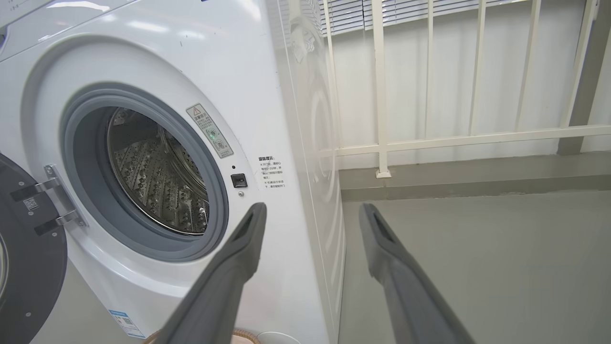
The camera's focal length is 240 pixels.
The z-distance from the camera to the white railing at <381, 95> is 110.9 centimetres.
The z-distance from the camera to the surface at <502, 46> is 100.2 centimetres.
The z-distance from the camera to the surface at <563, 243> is 74.8 centimetres.
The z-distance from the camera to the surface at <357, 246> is 91.5 centimetres.
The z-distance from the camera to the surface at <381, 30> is 100.0 centimetres.
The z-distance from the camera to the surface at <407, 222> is 100.6 centimetres.
